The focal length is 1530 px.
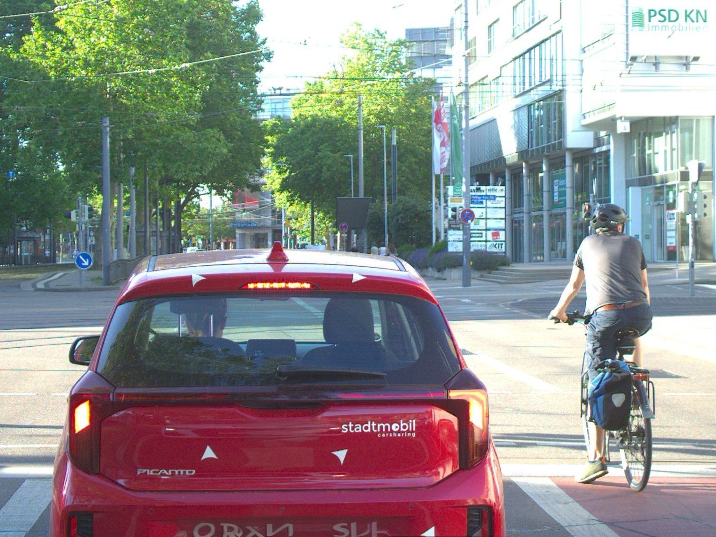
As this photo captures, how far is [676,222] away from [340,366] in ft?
215

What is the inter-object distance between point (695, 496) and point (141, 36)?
177 feet

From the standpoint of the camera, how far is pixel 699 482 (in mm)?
10017

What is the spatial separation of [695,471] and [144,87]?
53.7 meters

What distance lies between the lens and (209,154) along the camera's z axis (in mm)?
64030

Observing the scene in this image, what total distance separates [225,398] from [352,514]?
572mm

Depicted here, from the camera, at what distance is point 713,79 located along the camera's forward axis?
66.6m

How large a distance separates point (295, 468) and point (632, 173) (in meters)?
71.8

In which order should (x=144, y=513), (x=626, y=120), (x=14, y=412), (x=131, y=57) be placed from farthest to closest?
(x=626, y=120) → (x=131, y=57) → (x=14, y=412) → (x=144, y=513)

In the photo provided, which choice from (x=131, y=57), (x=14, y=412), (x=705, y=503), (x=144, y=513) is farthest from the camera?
(x=131, y=57)

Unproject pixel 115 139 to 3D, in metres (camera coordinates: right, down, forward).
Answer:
(-10.14, -5.33, 63.99)

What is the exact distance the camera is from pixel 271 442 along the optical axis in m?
5.07

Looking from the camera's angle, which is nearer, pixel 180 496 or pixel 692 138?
pixel 180 496

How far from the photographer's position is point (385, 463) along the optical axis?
16.8 feet

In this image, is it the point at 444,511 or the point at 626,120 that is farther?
the point at 626,120

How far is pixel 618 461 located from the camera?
9.79 m

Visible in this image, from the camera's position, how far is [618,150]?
79.2m

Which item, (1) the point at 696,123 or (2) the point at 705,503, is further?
(1) the point at 696,123

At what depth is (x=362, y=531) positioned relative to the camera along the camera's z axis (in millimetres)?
5088

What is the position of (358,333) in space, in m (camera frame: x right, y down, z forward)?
(0.00, 0.22, 5.29)

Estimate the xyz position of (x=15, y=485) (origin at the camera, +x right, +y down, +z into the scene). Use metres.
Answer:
(-2.15, 1.35, 9.64)

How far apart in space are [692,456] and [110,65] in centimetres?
5339

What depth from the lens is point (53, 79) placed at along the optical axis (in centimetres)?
6158
